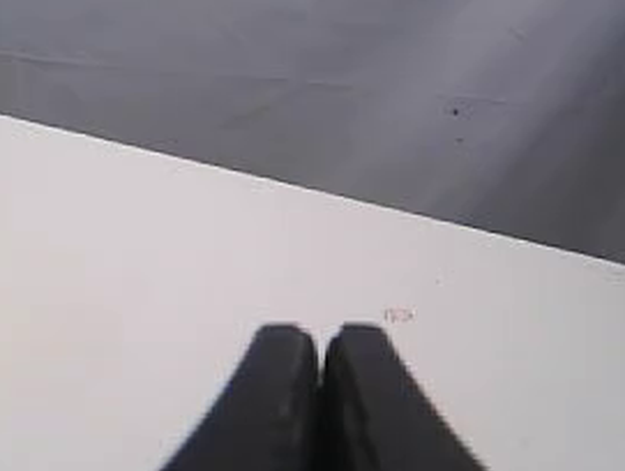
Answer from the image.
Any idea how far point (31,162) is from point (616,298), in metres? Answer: Around 0.321m, point to point.
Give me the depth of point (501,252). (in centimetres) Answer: Looks like 63.6cm.
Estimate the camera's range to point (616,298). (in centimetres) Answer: 61.5cm, roughly.
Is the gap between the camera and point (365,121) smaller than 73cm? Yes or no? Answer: No
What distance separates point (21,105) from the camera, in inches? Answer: 45.0in.
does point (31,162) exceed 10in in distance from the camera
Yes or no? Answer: Yes
